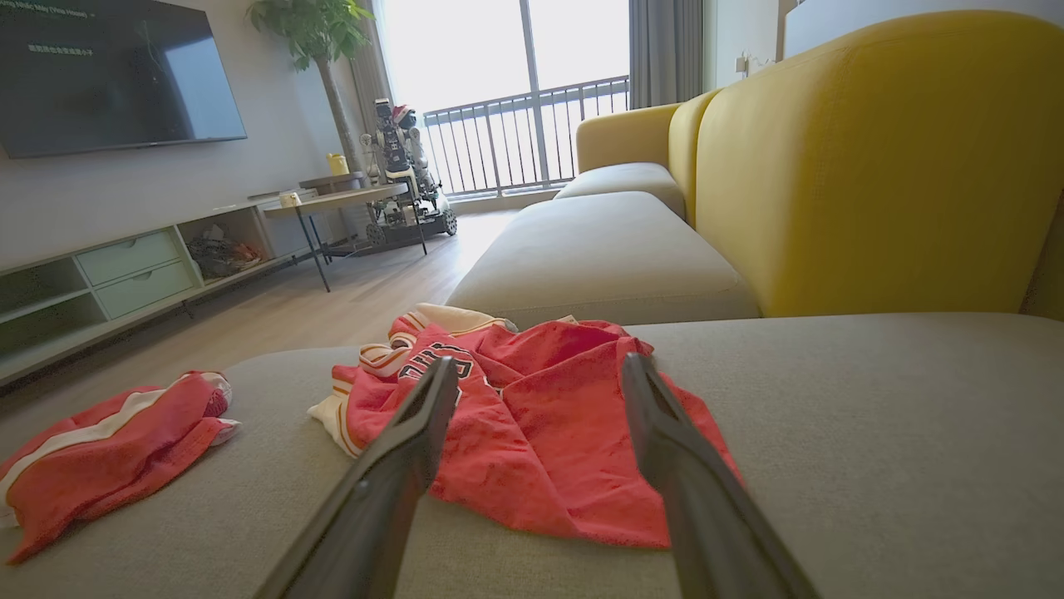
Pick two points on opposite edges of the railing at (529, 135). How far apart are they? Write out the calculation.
Actual size ≈ 74.6 cm
Endpoints: (522, 94), (539, 188)
Size in the image = √((539 - 522)² + (188 - 94)²) = 96 px
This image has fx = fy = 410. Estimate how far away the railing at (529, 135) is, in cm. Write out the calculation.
Depth = focal length · actual size / size in the image = 410 · 74.6 / 96 = 318.6 cm
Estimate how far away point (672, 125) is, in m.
2.114
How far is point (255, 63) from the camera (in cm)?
254.5
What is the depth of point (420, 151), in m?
2.713
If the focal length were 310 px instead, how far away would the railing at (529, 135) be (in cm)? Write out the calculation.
Depth = focal length · actual size / size in the image = 310 · 74.6 / 96 = 240.9 cm
